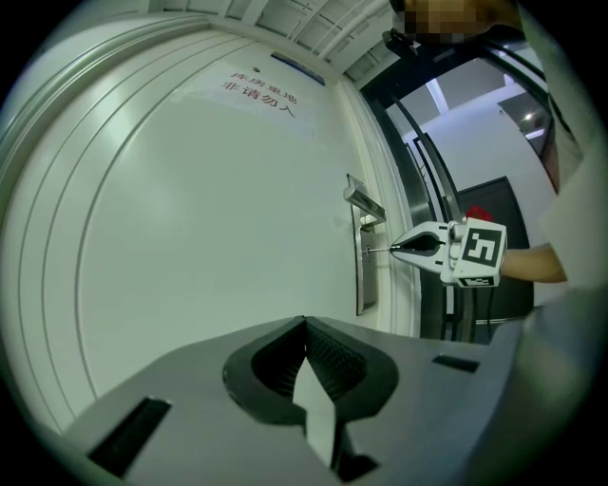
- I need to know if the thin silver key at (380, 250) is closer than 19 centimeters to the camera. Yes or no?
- No
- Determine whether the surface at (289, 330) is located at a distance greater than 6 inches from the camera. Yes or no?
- No
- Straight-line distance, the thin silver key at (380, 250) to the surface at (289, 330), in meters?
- 0.312 meters
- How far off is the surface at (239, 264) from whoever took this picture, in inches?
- 6.6 inches
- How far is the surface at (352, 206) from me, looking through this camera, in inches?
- 12.7 inches
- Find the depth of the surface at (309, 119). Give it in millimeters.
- 319 millimeters
